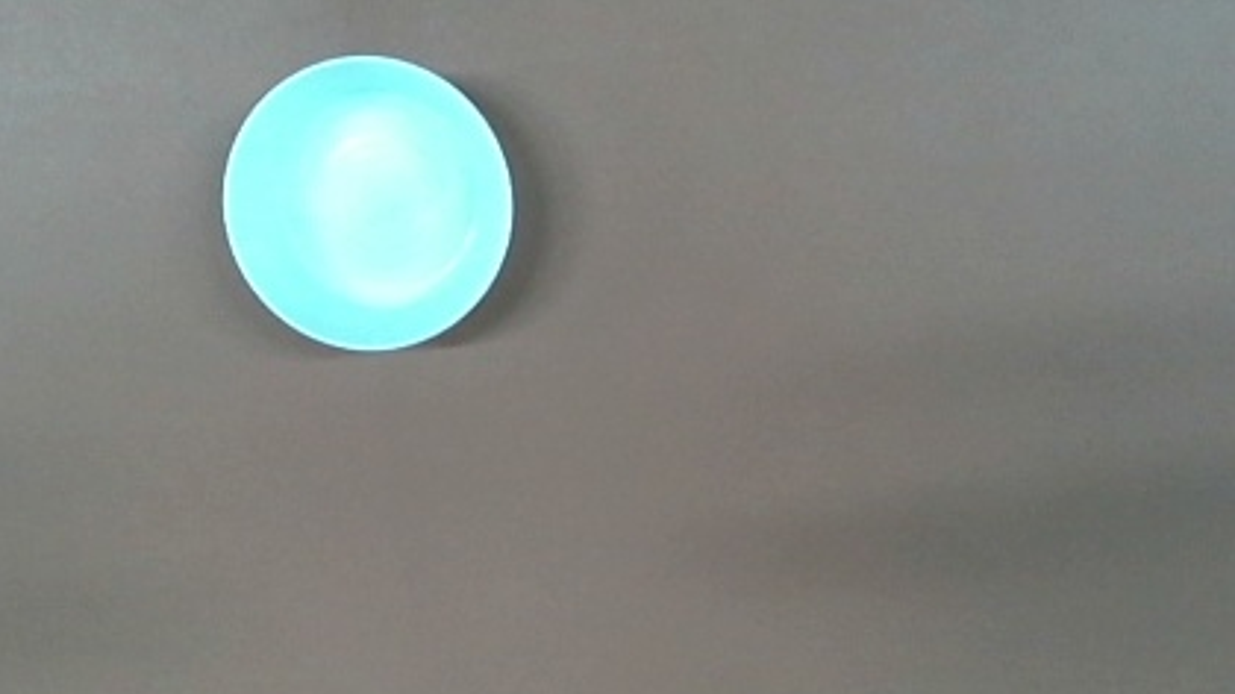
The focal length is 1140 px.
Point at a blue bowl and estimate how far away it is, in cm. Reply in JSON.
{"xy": [366, 172], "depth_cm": 50.5}
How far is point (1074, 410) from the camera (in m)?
0.51
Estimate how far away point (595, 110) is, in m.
0.50
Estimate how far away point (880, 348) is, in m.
0.51
